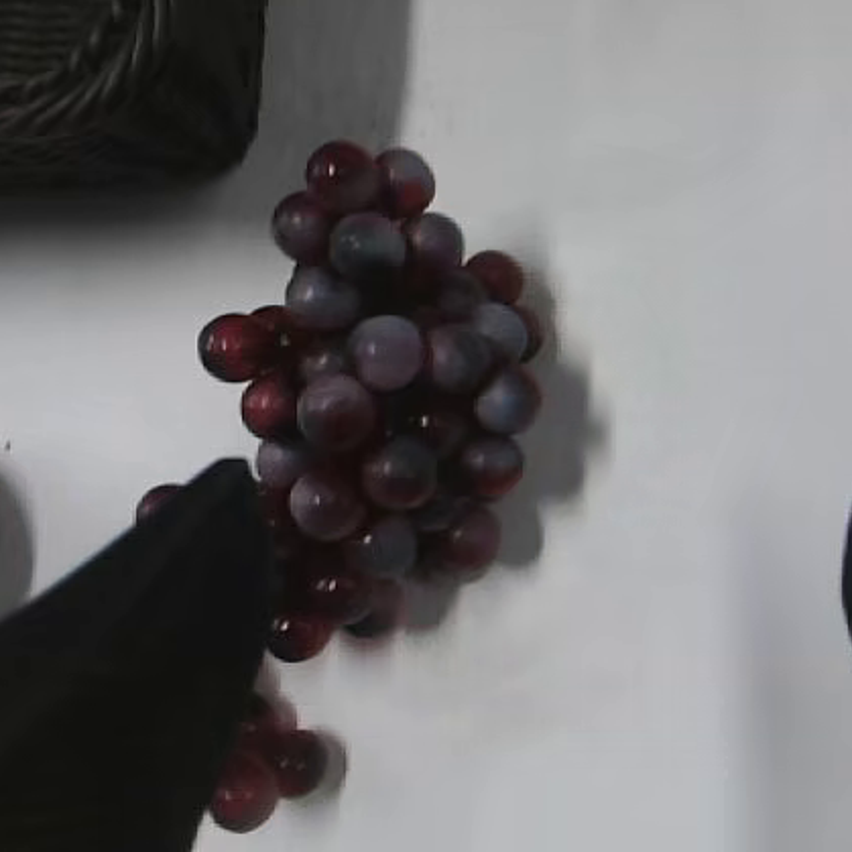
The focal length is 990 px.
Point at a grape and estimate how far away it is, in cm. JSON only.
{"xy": [385, 342], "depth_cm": 24.2}
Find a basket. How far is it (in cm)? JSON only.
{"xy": [108, 80], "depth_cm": 25.8}
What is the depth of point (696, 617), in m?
0.280
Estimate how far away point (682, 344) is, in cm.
29.3
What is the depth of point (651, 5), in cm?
31.4
